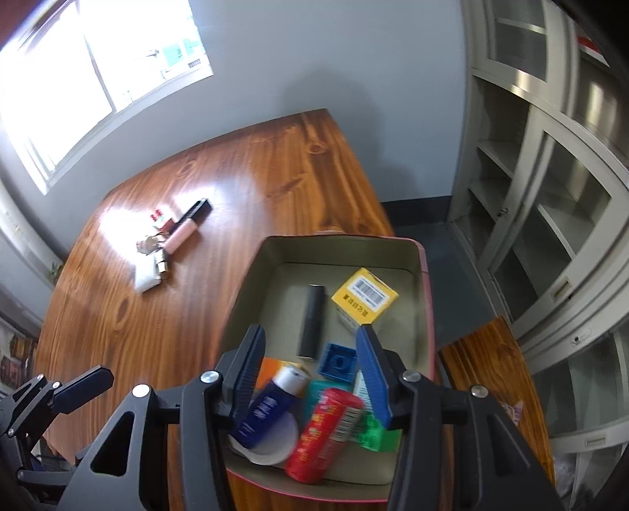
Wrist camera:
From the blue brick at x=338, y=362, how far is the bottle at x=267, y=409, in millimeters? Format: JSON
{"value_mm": 79}
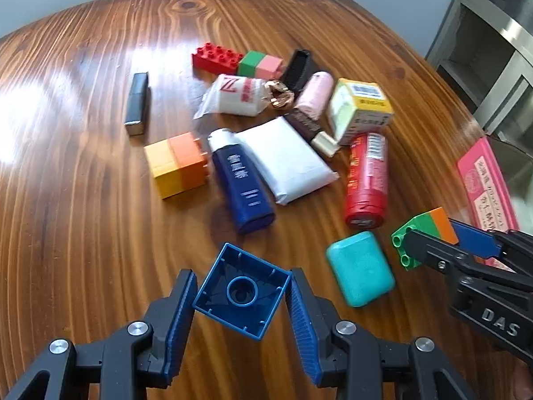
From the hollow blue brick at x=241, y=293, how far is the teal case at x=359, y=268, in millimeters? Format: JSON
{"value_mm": 106}
